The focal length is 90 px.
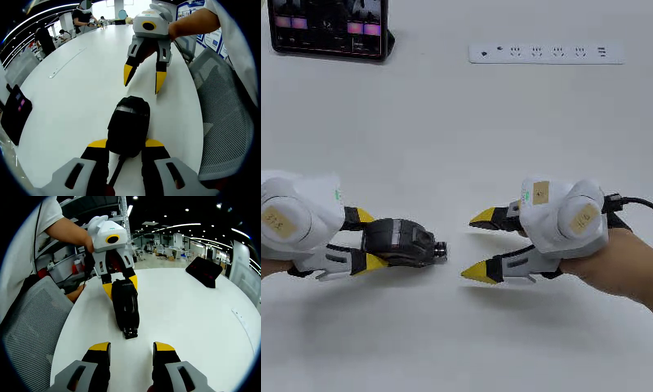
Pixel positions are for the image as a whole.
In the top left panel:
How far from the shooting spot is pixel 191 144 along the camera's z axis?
0.462ft

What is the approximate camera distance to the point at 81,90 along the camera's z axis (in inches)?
8.96

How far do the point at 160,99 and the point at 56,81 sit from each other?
1.282 feet

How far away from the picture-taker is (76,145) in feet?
0.466

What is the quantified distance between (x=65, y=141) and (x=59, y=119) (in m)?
0.067

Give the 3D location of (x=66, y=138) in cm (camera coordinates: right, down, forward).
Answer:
(-14.3, 9.1, 14.7)

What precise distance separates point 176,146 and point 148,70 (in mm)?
240

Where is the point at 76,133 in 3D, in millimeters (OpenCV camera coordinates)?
(-116, 76, 157)

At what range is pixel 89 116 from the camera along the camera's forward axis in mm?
183

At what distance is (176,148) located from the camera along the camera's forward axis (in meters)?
0.142

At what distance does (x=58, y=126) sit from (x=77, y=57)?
36.0 centimetres

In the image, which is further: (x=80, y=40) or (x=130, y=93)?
(x=80, y=40)

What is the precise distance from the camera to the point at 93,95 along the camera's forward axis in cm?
21.6

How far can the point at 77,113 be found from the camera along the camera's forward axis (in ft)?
0.607

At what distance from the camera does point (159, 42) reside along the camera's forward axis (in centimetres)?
15.8

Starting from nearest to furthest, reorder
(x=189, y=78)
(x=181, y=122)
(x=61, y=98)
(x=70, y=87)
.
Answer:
1. (x=181, y=122)
2. (x=61, y=98)
3. (x=70, y=87)
4. (x=189, y=78)

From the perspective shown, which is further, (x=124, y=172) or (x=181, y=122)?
(x=181, y=122)
